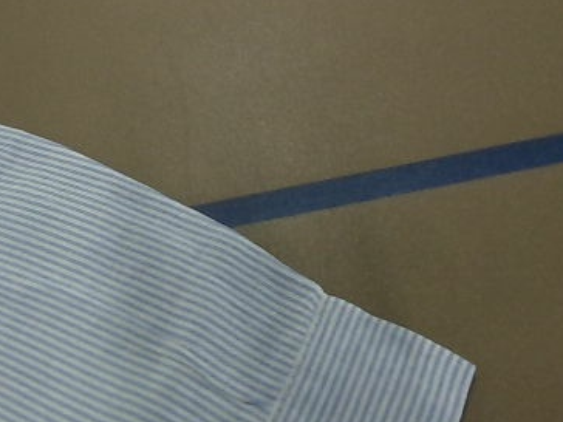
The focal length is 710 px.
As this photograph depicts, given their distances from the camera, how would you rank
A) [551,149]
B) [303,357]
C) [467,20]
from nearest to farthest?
1. [303,357]
2. [551,149]
3. [467,20]

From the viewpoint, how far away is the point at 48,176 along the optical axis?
0.233 metres

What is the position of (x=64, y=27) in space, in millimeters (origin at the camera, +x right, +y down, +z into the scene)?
(-83, -70, 265)

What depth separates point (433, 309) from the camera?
0.204 meters

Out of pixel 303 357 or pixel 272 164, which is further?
pixel 272 164

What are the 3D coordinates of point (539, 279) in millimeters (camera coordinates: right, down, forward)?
(71, 19, 206)

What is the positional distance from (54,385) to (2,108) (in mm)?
105

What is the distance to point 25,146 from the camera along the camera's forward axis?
0.241m

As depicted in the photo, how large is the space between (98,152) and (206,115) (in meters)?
0.039

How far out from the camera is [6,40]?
26.4cm

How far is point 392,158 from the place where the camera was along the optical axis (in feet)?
0.745

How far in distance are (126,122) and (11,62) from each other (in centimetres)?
5.7

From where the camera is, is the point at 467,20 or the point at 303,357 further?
the point at 467,20

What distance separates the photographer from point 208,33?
0.843 ft

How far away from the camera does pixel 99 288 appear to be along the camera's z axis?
21.4cm

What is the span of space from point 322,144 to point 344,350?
68 millimetres

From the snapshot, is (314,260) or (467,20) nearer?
(314,260)

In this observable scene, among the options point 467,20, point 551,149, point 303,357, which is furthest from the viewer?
point 467,20

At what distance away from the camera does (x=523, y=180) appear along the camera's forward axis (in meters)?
0.221

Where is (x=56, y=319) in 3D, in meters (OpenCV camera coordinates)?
(-0.068, 0.033, 0.211)

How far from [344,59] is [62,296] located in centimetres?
12.2

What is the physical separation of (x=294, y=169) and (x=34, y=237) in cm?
8.6

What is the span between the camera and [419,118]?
233 mm
